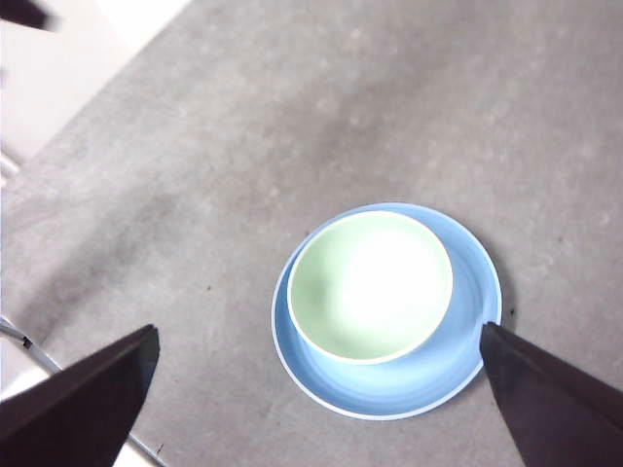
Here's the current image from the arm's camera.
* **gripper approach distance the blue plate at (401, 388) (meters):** 0.183
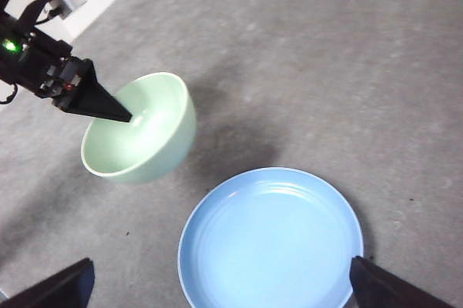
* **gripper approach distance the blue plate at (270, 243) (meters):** 0.242
